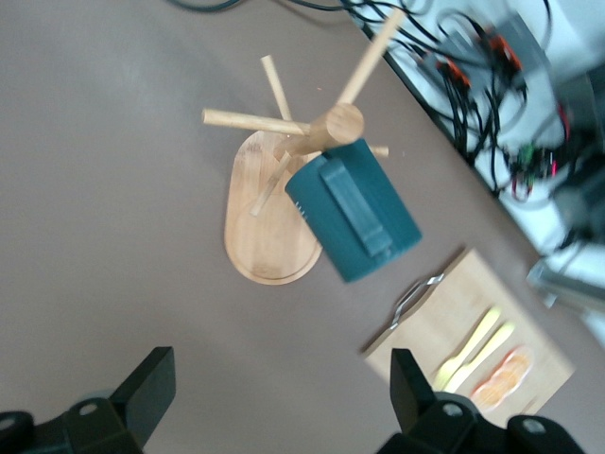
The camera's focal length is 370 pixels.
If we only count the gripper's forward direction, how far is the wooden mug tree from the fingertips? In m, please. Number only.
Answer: 0.350
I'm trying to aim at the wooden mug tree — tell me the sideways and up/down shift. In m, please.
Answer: left: 0.037; up: 0.010
